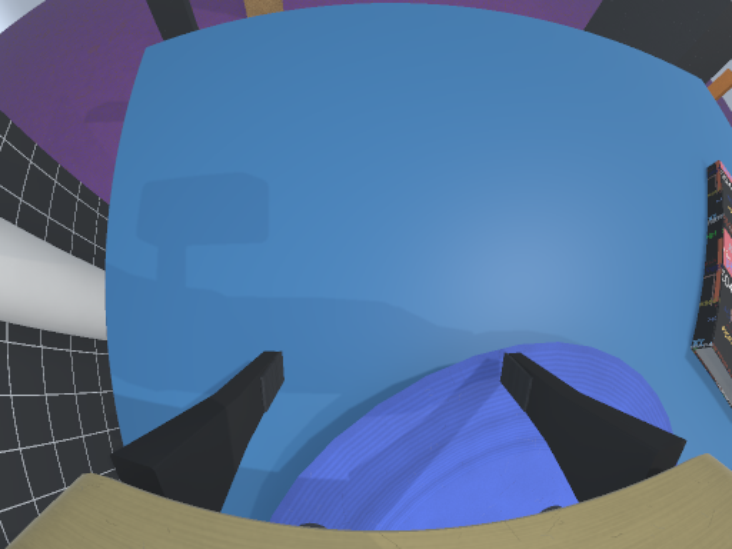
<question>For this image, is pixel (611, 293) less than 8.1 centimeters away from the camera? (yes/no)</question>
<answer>no</answer>
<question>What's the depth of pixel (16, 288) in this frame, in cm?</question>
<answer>16.7</answer>
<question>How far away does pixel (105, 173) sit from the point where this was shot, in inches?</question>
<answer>38.7</answer>
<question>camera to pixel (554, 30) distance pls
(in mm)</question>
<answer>229</answer>
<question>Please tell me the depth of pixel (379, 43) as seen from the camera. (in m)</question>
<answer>0.195</answer>
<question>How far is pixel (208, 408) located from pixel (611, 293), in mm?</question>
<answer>206</answer>
